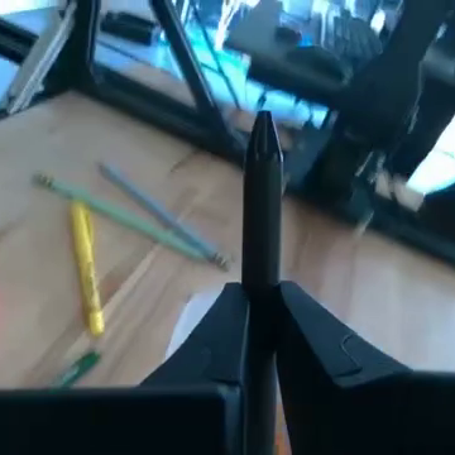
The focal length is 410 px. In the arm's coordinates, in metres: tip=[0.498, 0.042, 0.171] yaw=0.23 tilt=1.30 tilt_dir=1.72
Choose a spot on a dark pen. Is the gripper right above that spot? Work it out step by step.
Dark pen: at (260, 202)
Going straight down, the gripper lands at: (256, 298)
Offset right in the image ~ -0.008 m
Offset up in the image ~ 0.004 m
Image right, in the arm's axes = (cos(yaw), sin(yaw)) = (cos(0.23), sin(0.23)) = (0.974, 0.228)
Image up, in the arm's axes = (-sin(yaw), cos(yaw)) = (-0.228, 0.974)
Move = offset right * image right + offset up * image up = -0.008 * (0.974, 0.228) + 0.004 * (-0.228, 0.974) = (-0.009, 0.002) m
New position = tip + move = (0.498, 0.042) + (-0.009, 0.002) = (0.489, 0.044) m
Length of the move = sqrt((-0.009)**2 + 0.002**2) = 0.009 m
Lined up (within 0.02 m)? 0.009 < 0.02, so yes
